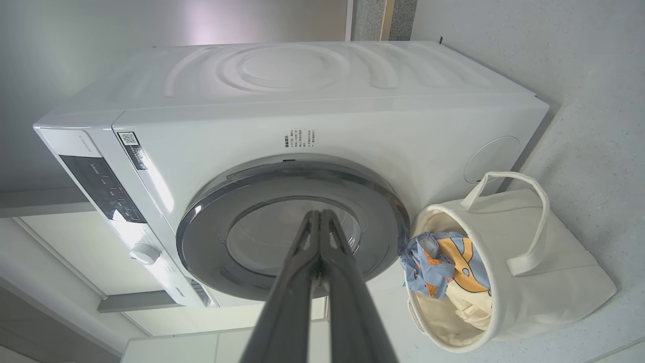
Range to the surface at (206,95)? Answer in a sentence. The surface at (206,95) lies at roughly 0.404 metres from the camera.
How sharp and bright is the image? Slightly hazy, with soft, muted lighting
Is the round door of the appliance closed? Yes, the round door is shut.
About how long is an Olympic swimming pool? 50 metres
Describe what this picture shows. A gripper points toward a white front-loading washing machine, with a cream basket of clothes beside it, and the whole scene appears turned sideways.
